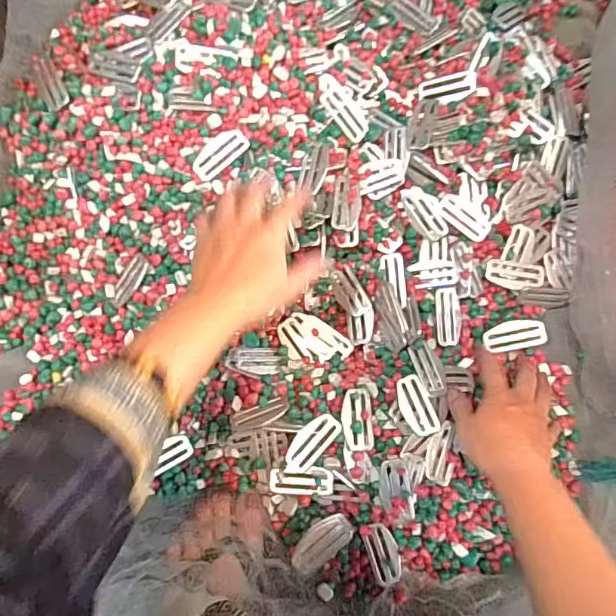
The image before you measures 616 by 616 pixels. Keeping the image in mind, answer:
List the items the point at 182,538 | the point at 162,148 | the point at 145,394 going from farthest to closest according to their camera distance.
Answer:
the point at 162,148, the point at 182,538, the point at 145,394

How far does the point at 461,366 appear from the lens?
1.659ft

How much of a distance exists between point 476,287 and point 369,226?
130mm

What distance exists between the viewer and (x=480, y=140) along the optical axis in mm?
519

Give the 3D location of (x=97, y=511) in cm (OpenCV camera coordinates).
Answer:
(-11.9, 11.5, 28.2)

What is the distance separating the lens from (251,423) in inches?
19.31

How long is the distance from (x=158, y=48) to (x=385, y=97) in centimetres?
23.9

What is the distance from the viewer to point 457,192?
543mm

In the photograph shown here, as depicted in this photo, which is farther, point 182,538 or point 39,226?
point 39,226

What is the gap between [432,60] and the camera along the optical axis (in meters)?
0.55

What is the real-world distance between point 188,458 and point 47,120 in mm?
377

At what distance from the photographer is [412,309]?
51.3 centimetres

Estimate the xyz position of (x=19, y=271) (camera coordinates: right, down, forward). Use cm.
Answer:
(-29.5, -3.7, 52.4)

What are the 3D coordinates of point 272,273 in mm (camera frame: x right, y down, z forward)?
(-28, -27, 400)

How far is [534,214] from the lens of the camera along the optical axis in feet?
1.75

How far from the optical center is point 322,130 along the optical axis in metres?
0.53

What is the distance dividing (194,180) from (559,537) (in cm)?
43.6

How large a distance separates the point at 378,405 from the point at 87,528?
0.28 metres

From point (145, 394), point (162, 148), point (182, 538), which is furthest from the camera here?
point (162, 148)

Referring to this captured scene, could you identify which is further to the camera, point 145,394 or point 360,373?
point 360,373

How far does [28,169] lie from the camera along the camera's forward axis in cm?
54.0

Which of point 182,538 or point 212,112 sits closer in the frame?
point 182,538

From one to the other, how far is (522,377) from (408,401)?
0.11 meters
